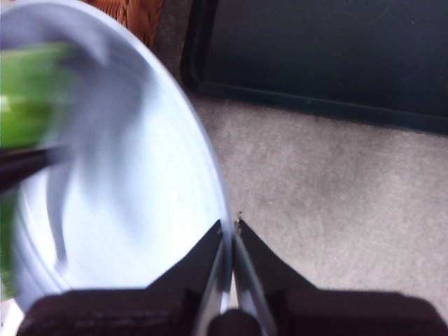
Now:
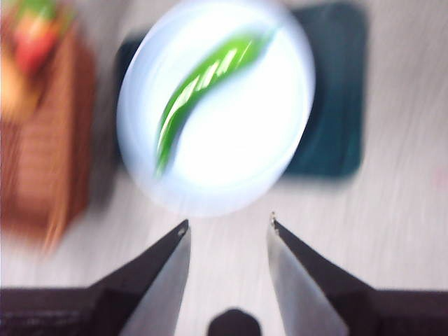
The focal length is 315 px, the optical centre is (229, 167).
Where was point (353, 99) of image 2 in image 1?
out of view
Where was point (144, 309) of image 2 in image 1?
on the gripper
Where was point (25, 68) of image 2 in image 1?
out of view
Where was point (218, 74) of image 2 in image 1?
out of view
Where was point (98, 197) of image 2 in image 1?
hidden
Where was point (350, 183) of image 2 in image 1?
out of view
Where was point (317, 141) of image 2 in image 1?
out of view
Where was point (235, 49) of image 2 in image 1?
out of view
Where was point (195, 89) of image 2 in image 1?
out of view
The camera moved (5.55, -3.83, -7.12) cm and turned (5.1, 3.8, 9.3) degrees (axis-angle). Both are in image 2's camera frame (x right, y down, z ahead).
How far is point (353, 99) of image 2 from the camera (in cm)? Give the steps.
Match in image 1: out of view, so can't triangulate
Depth by eye ≈ 25.6 cm
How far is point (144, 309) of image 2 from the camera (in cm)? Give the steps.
Match in image 1: it moves with the camera, so can't triangulate
Depth by eye ≈ 7.7 cm
